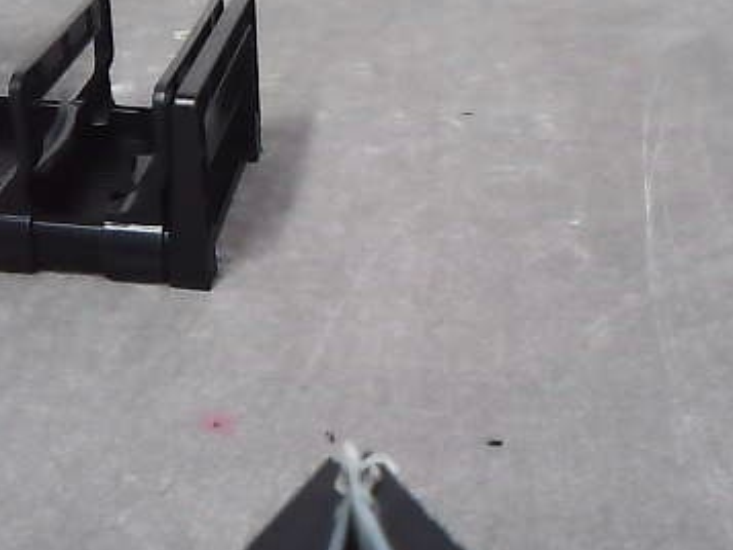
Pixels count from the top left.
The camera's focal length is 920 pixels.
<question>Who's farther from the camera here, the surface at (592, 93) or the surface at (148, 499)?</question>
<answer>the surface at (592, 93)</answer>
<question>Can you tell how far the surface at (606, 251) is from the camera? Roughly is fine.</question>
<answer>38 cm</answer>
<question>how far away is the surface at (504, 62) from the camera in this shot
Roughly is fine.</question>
<answer>55 cm</answer>
<question>which is nearer, the surface at (111, 512) or the surface at (37, 323)</question>
<answer>the surface at (111, 512)</answer>
